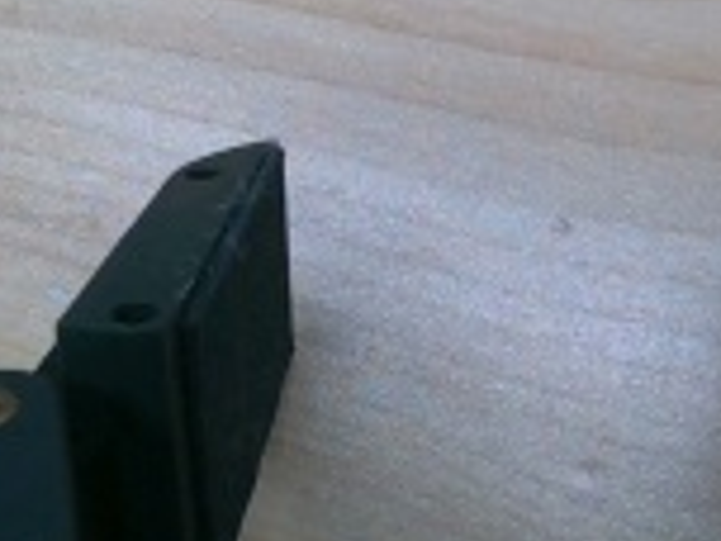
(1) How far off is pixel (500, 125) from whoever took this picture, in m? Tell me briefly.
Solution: From where the picture was taken, pixel (500, 125) is about 0.120 metres away.
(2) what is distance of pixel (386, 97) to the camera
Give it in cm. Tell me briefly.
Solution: The camera sees pixel (386, 97) at a depth of 12.3 centimetres.
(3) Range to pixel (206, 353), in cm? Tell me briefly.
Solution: From the lens, pixel (206, 353) is about 7.0 centimetres away.
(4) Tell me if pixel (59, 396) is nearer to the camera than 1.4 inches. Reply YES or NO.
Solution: NO
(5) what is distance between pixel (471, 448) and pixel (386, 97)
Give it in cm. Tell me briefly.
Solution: The 3D distance between pixel (471, 448) and pixel (386, 97) comes to 4.3 centimetres.
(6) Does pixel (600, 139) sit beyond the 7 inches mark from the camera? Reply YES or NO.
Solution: NO
